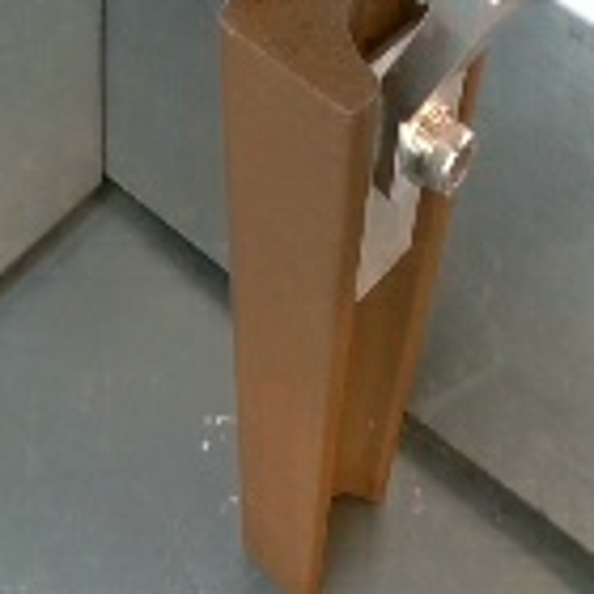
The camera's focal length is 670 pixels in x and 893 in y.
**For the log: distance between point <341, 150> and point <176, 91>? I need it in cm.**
19.3cm

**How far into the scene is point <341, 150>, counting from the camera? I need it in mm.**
117mm

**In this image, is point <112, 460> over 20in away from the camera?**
no

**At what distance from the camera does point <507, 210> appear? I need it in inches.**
9.1in

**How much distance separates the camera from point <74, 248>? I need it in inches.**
11.7in

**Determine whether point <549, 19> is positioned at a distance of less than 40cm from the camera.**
yes

